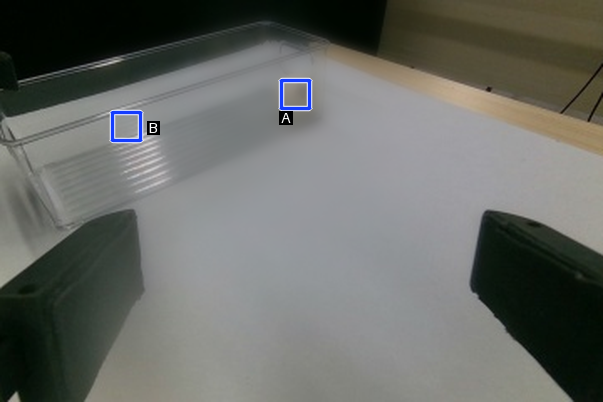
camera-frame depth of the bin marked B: 24.0 centimeters.
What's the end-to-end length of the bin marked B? 24.6 centimeters.
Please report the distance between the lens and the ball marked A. 32.0 centimeters.
